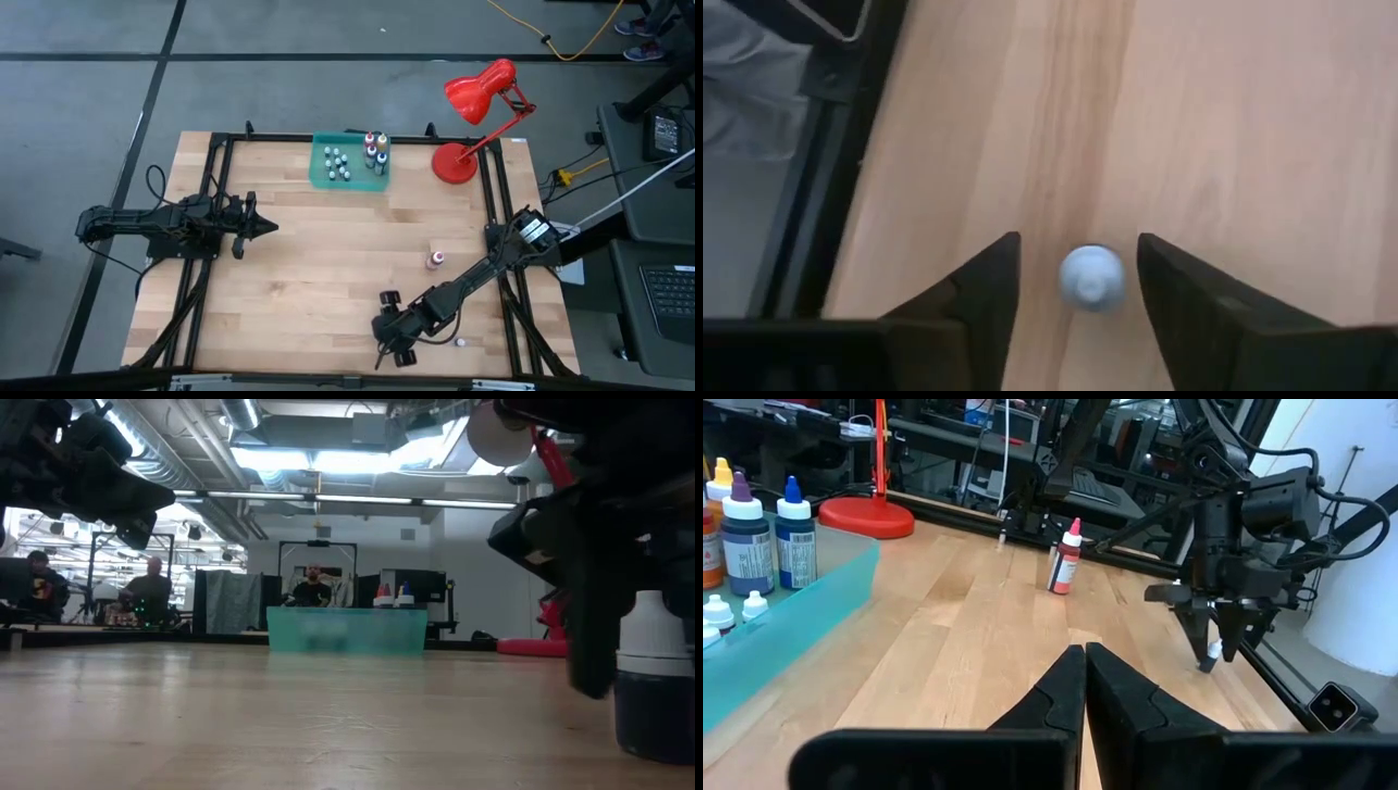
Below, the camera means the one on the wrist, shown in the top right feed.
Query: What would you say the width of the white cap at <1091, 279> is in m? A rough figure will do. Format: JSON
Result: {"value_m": 0.02}
